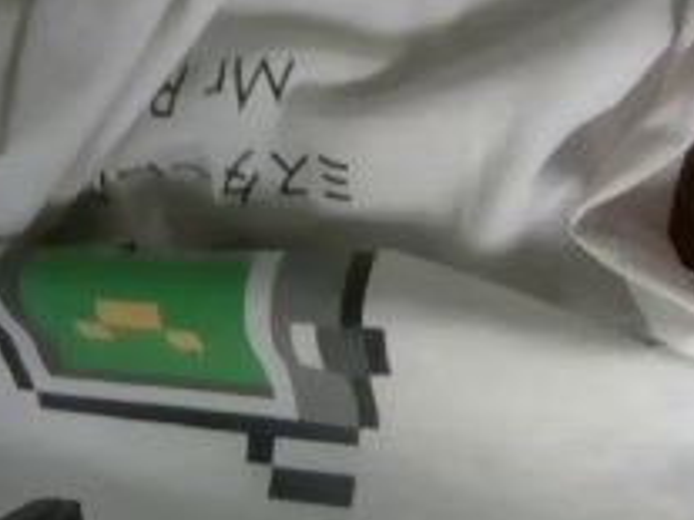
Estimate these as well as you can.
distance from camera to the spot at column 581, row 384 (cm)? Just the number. 30.7
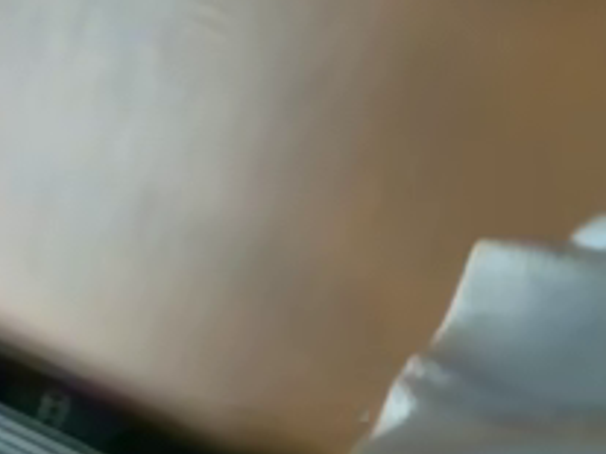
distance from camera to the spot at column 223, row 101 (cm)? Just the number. 16.0
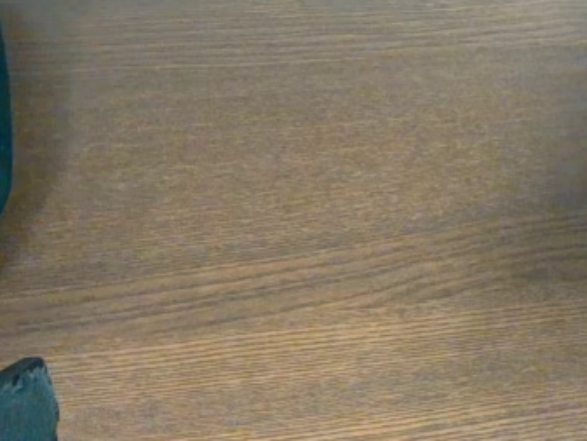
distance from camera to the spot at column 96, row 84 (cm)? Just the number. 36.5
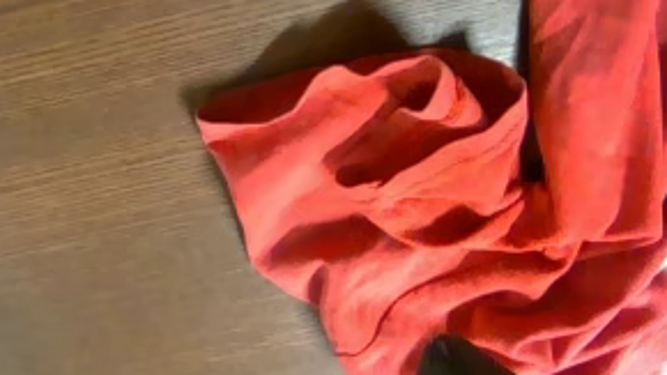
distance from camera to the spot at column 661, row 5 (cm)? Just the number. 30.2
